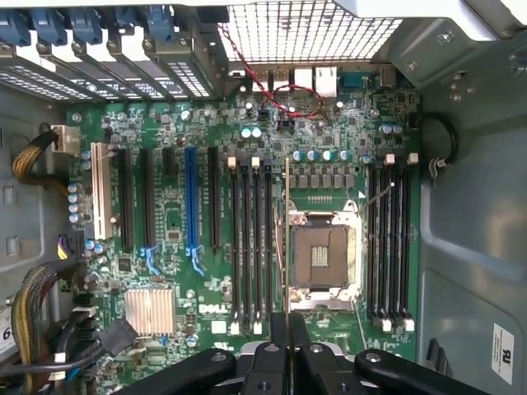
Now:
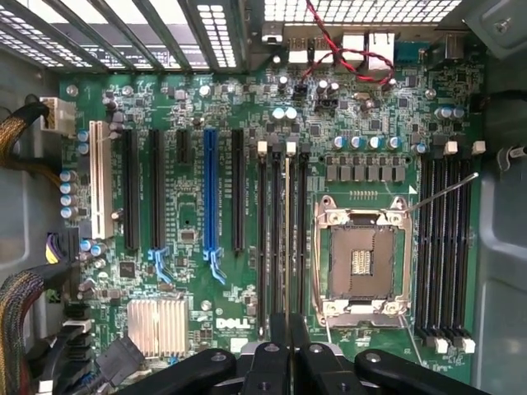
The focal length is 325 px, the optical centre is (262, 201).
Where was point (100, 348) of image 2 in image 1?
[104, 330]
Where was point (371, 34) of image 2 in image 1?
[317, 69]
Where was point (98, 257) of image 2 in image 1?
[100, 255]
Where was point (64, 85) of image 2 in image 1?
[70, 113]
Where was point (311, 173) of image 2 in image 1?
[275, 182]
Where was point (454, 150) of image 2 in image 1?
[392, 161]
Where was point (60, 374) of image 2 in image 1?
[71, 350]
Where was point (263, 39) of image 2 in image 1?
[230, 74]
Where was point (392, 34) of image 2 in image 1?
[334, 68]
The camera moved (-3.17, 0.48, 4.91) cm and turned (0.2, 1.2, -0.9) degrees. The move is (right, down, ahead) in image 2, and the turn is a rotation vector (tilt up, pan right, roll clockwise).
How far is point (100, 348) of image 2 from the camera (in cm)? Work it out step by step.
Same point in image 1: (104, 330)
Lens distortion: small
Without the rotation = (104, 330) rotated by (-0.2, -1.2, 0.9) degrees = (93, 330)
Disparity in y = 330 - 348 = -18 px
Pixels from centre = 330 - 201 = 129 px
Depth = (focal length * move down - pixels from centre * move ahead) / disparity = (325 * 0.48 - 129 * 4.91) / (-18) = (156 - 633.39) / (-18) = -477.39 / (-18) = 26.5 cm
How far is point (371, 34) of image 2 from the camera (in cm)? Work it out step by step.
Same point in image 1: (317, 69)
Lens distortion: small
Without the rotation = (317, 69) rotated by (-0.2, -1.2, 0.9) degrees = (312, 72)
Disparity in x = 312 - 371 = -59 px
Pixels from centre = 312 - 262 = 50 px
Depth = (focal length * move right - pixels from centre * move ahead) / disparity = (325 * (-3.17) - 50 * 4.91) / (-59) = (-1030.25 - 245.5) / (-59) = -1275.75 / (-59) = 21.6 cm
